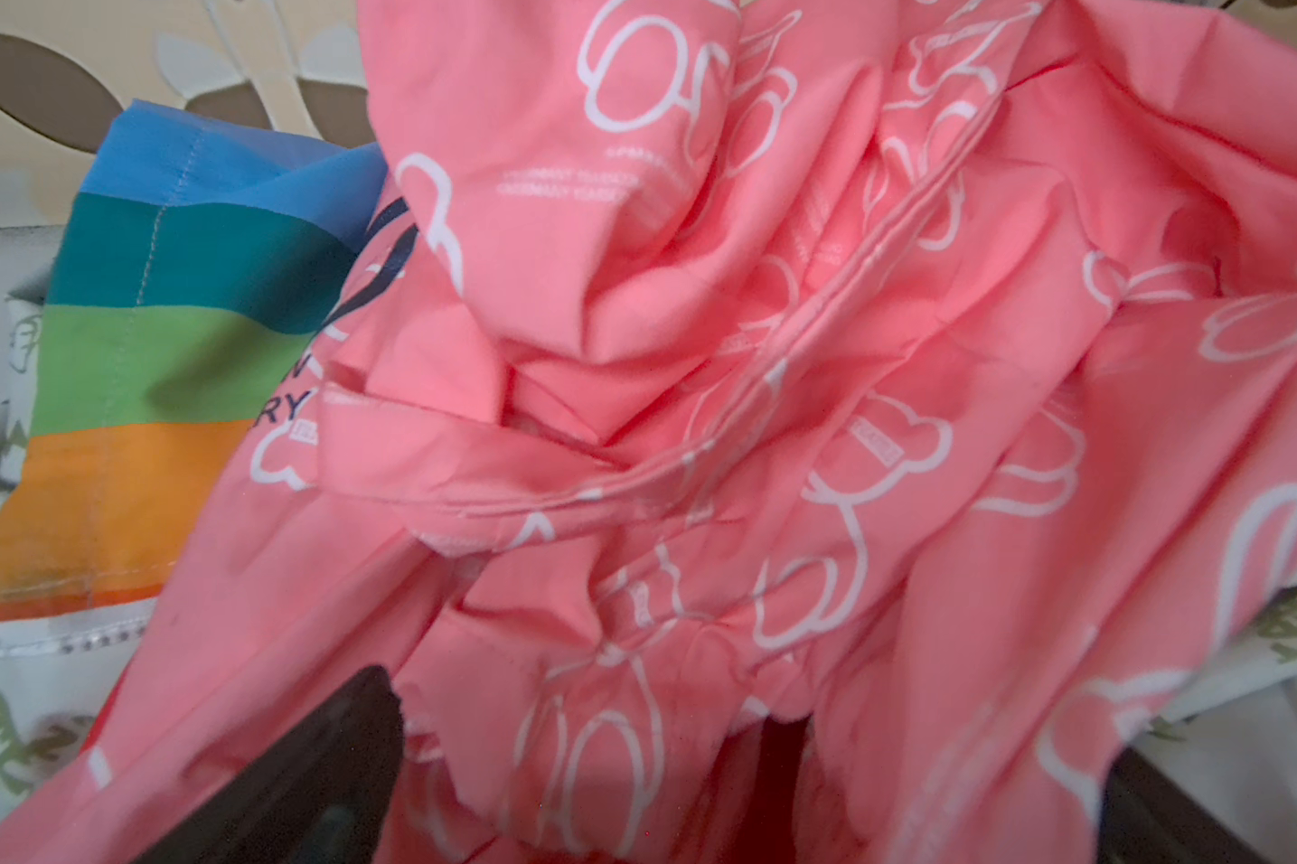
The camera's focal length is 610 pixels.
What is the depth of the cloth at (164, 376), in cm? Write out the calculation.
True size ≈ 15.1 cm
Edges: (72, 642), (251, 129)
Apparent size = sqrt((251 - 72)^2 + (642 - 129)^2) = 543 px
Depth = focal length * true size / apparent size = 610 * 15.1 / 543 = 17.0 cm
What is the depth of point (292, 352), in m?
0.18
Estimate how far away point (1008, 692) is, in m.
0.08
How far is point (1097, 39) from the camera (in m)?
0.13
